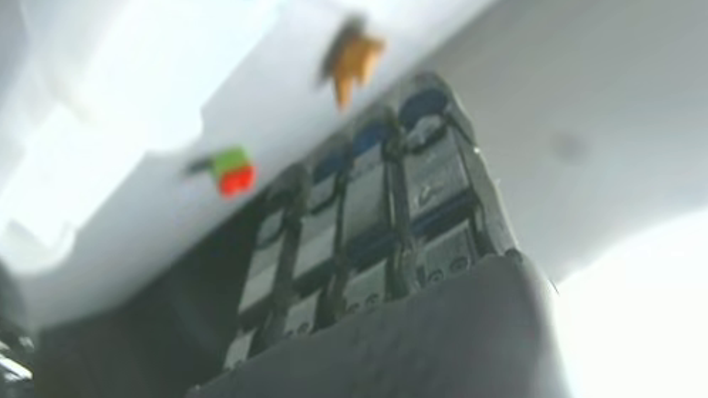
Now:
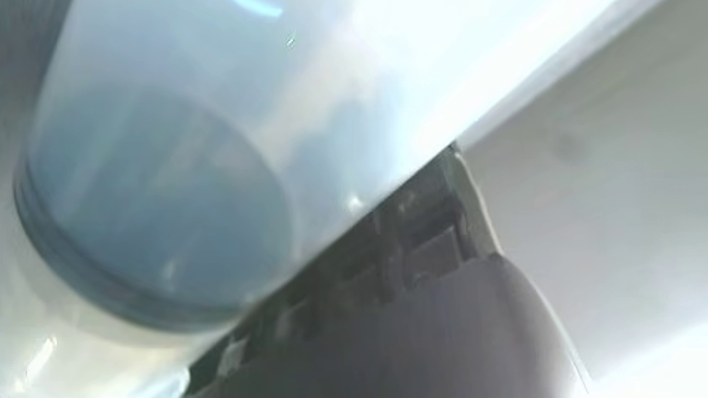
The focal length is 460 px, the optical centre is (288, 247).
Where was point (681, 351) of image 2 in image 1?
[593, 271]
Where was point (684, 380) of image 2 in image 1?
[594, 297]
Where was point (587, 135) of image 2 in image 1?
[526, 71]
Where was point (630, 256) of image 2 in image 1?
[555, 183]
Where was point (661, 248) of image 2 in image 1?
[581, 175]
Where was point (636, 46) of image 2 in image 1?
out of view
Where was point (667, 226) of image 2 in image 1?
[587, 156]
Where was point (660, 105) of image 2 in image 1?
[586, 45]
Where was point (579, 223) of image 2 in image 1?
[515, 153]
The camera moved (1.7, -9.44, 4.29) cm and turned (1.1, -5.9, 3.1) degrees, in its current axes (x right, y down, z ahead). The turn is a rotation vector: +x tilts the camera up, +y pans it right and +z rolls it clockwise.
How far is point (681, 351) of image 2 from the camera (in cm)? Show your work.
In image 1: (593, 271)
Lens distortion: small
Without the rotation = (593, 271) rotated by (-1.1, 5.9, -3.1) degrees = (668, 263)
Disparity in y = 263 - 351 = -88 px
Pixels from centre = 263 - 247 = 16 px
Depth = (focal length · move down - pixels from centre · move ahead) / disparity = (460 · (-9.44) - 16 · 4.29) / (-88) = (-4342.4 - 68.64) / (-88) = -4411.04 / (-88) = 50.1 cm
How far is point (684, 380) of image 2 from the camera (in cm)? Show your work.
In image 1: (594, 297)
Lens distortion: small
Without the rotation = (594, 297) rotated by (-1.1, 5.9, -3.1) degrees = (671, 291)
Disparity in y = 291 - 380 = -89 px
Pixels from centre = 291 - 247 = 44 px
Depth = (focal length · move down - pixels from centre · move ahead) / disparity = (460 · (-9.44) - 44 · 4.29) / (-89) = (-4342.4 - 188.76) / (-89) = -4531.16 / (-89) = 50.9 cm
